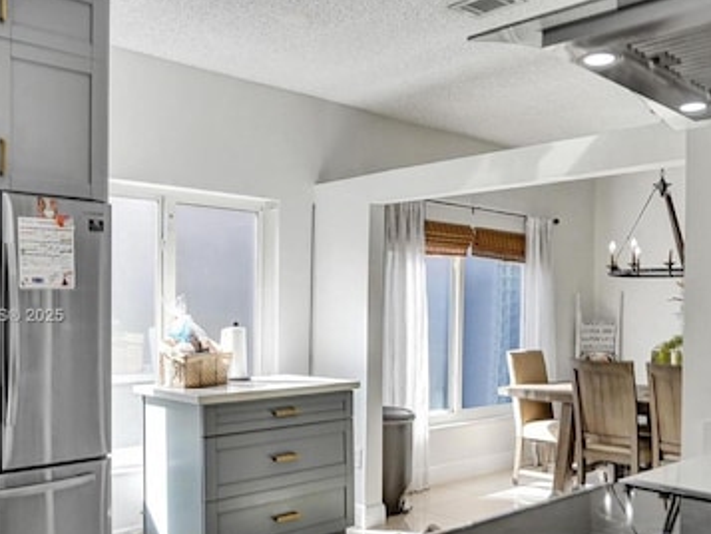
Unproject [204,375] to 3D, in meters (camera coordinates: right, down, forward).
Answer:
(-0.70, 0.51, 3.67)

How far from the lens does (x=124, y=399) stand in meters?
3.97

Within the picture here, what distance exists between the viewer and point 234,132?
14.0ft

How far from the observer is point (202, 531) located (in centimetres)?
340

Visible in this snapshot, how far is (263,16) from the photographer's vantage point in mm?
3354

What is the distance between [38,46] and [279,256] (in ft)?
5.80

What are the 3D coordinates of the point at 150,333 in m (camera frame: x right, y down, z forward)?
(-1.04, 0.35, 4.07)

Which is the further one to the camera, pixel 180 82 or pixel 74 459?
pixel 180 82

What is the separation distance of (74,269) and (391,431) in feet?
7.03

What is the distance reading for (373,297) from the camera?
4285 millimetres

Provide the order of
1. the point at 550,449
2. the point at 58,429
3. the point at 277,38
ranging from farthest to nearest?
the point at 550,449
the point at 277,38
the point at 58,429

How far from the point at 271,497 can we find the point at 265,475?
0.37ft

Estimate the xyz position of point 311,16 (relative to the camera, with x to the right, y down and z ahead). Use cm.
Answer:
(-17, -104, 332)

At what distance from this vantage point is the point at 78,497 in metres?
3.00

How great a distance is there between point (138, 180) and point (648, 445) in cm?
303

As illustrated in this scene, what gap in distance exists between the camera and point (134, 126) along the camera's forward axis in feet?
12.8

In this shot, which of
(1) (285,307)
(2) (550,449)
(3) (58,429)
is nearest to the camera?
(3) (58,429)

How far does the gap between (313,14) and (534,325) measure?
3.40m

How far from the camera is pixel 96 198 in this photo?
10.4 ft

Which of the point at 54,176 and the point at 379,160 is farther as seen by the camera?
the point at 379,160

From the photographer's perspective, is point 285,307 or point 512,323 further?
point 512,323

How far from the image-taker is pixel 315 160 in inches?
182

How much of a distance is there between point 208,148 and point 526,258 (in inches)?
108
